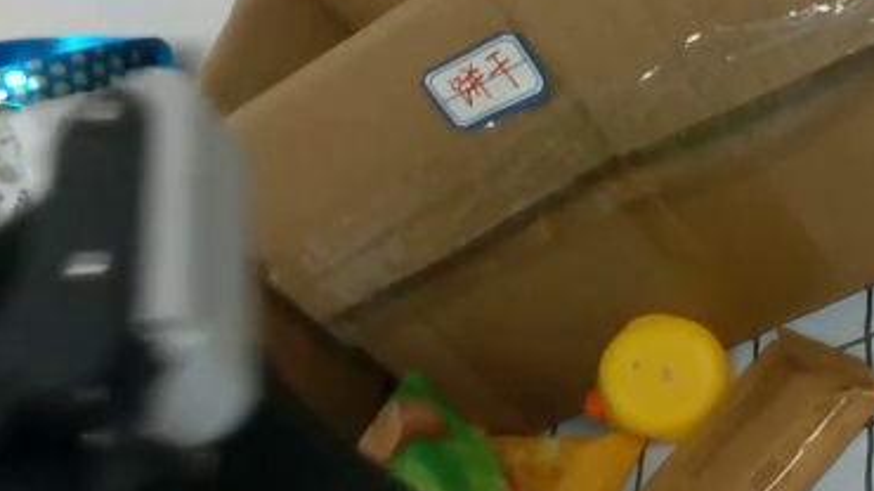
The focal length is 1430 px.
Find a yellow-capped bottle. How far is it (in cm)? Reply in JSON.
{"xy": [660, 371], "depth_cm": 52.0}
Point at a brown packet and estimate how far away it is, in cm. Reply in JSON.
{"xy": [775, 433], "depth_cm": 47.9}
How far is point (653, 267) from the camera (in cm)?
51.3
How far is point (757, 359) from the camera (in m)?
0.510
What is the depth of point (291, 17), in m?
0.605
